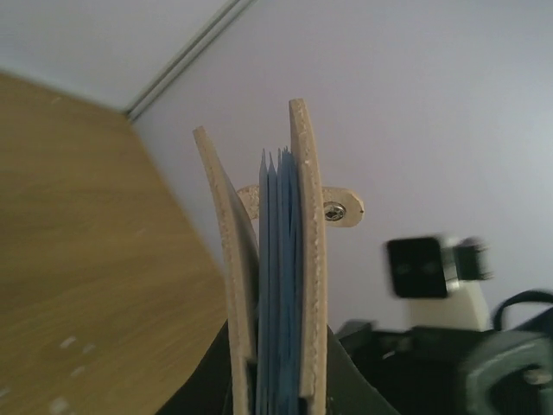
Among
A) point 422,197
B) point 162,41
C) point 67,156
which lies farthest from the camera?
point 162,41

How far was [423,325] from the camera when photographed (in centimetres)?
22.0

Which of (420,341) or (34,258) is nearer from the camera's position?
(420,341)

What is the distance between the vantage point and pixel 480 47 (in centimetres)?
57.3

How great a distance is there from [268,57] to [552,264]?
637mm

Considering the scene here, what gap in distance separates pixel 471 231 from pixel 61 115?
0.730 metres

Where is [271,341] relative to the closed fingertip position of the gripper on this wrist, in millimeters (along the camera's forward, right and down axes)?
(-32, -1, -10)

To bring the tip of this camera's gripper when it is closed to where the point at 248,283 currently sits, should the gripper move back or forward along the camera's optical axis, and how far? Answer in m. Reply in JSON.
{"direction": "back", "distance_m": 0.026}

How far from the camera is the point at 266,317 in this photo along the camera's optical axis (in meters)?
0.065

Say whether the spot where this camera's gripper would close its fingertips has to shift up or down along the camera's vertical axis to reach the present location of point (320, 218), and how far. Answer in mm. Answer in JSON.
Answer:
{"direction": "up", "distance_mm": 33}

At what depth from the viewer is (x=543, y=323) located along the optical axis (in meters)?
0.233

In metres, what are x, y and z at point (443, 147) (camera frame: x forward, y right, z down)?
(0.595, 0.297, -0.112)

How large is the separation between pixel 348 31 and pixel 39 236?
24.12 inches

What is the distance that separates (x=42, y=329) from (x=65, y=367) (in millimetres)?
44

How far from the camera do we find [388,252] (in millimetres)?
236

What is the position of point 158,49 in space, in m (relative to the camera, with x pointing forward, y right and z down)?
(0.690, -0.239, -0.331)

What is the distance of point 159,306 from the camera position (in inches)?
19.08

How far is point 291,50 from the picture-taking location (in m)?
0.681

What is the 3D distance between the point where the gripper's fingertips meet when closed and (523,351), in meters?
0.133

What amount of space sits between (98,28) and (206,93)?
0.769ft

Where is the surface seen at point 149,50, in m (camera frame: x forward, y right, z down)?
(0.679, -0.255, -0.324)

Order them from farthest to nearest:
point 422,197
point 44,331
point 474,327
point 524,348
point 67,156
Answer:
point 422,197, point 67,156, point 44,331, point 474,327, point 524,348

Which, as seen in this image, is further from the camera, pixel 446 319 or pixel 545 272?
pixel 545 272

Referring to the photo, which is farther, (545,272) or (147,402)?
(545,272)

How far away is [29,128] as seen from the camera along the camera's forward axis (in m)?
0.491

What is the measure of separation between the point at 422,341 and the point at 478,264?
0.203 ft

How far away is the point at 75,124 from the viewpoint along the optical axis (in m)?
0.583
